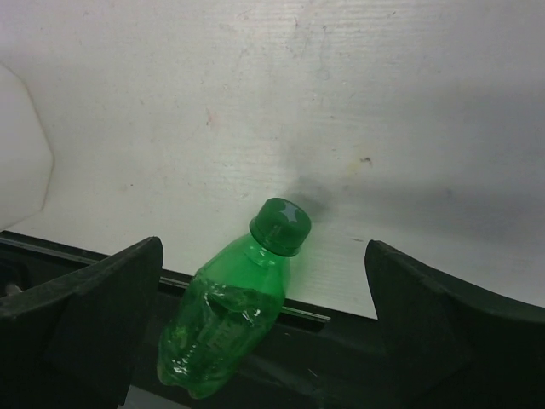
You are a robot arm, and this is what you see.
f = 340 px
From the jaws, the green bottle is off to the left as seen in the photo.
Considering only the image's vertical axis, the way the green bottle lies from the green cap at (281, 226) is down.
